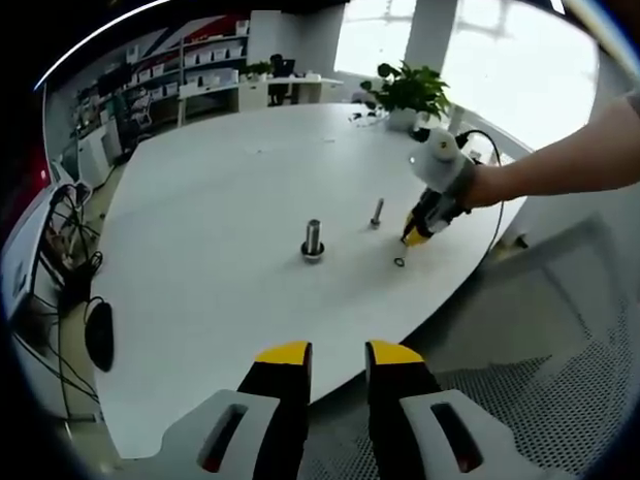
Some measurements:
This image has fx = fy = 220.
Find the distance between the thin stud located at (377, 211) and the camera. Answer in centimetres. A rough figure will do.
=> 38cm
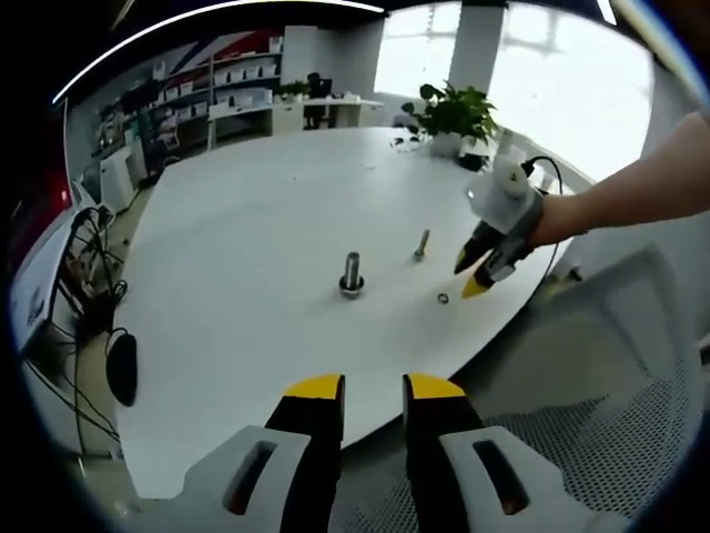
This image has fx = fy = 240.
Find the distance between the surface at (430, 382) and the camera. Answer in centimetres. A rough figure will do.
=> 10cm
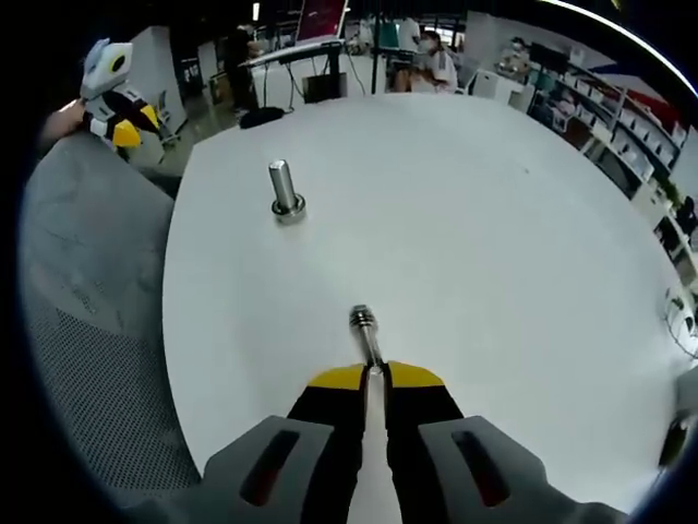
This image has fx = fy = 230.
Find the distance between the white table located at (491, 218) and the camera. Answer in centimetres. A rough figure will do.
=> 25cm
